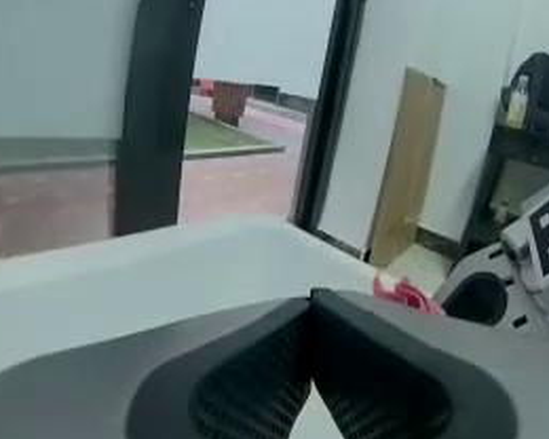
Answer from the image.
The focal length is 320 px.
Input: Is the separation between the point at (x=398, y=226) and the camera under 80 centimeters?
Output: No
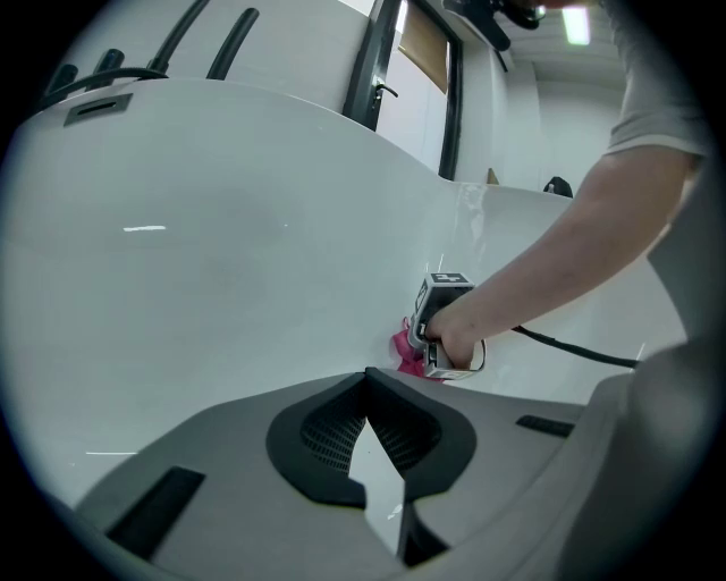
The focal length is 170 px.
Input: Is the separation between the point at (x=247, y=320) and the camera under 30 centimeters?
Output: Yes
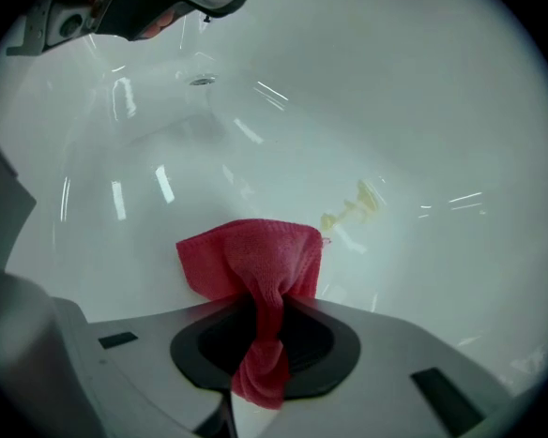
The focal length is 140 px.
Input: Is the separation between the point at (x=274, y=211) and the camera under 7.7 centimeters?
Output: No
